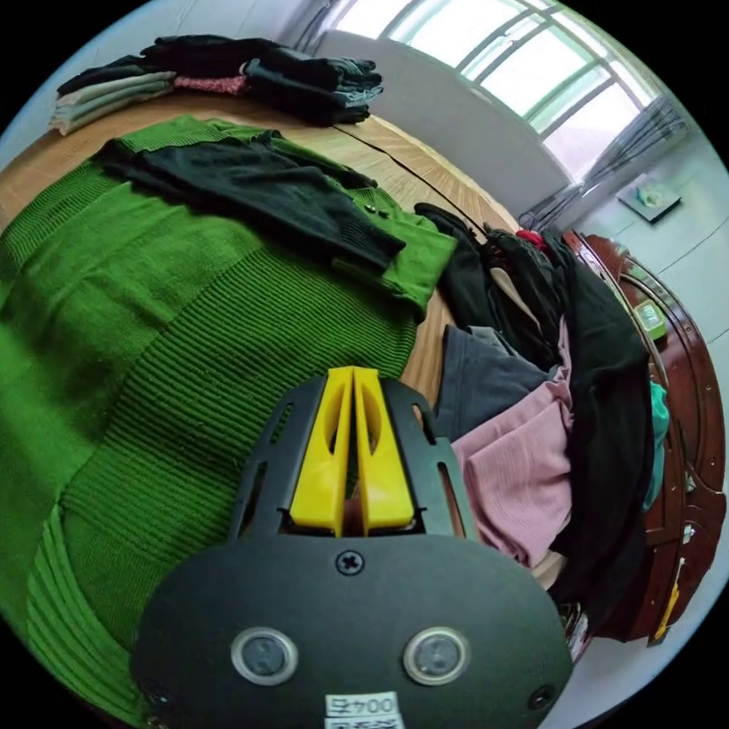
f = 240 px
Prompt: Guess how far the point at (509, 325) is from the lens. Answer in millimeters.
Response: Around 390 millimeters.

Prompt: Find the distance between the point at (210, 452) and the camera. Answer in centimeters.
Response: Depth: 11.6 centimeters.

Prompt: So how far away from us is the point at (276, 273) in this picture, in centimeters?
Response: 19.1 centimeters, roughly.

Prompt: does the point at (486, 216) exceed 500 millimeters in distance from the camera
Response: Yes.

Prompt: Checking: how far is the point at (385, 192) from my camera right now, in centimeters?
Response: Around 37.6 centimeters.

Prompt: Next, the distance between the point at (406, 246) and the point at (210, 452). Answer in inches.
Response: Looks like 12.6 inches.

